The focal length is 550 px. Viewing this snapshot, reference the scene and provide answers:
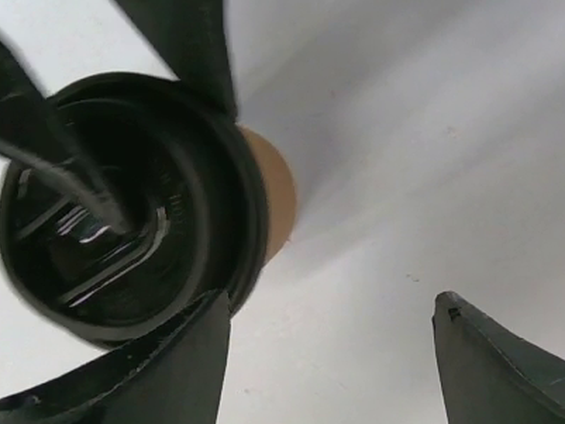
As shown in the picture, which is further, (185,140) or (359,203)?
(359,203)

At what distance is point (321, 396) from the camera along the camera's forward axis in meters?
0.261

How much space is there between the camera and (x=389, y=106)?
24.1cm

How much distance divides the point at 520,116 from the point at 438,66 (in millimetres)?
40

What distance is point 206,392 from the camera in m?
0.123

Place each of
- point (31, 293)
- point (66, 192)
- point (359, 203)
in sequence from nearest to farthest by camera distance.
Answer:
point (66, 192) → point (31, 293) → point (359, 203)

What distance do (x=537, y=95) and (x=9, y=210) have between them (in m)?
0.200

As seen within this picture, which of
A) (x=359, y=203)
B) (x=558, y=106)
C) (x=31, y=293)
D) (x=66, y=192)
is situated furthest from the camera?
(x=359, y=203)

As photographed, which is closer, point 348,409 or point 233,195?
point 233,195

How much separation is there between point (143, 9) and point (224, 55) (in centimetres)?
2.5

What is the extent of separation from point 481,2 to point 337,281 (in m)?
0.135

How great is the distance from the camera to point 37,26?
294mm

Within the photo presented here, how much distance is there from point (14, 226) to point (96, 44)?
0.460 feet

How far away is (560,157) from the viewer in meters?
0.220

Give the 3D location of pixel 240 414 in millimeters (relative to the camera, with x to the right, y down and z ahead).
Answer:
(-21, 102, 275)

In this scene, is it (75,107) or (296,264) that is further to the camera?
(296,264)

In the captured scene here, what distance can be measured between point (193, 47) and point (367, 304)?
14.5 cm

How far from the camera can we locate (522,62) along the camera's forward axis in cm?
22.2

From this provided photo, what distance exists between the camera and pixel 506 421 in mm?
81

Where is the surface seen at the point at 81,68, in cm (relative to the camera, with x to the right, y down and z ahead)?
(-10.0, -7.1, 28.8)

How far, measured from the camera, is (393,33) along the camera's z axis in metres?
0.238

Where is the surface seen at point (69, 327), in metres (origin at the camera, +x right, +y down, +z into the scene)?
(-0.065, 0.036, 0.174)

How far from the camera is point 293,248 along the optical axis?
0.852ft
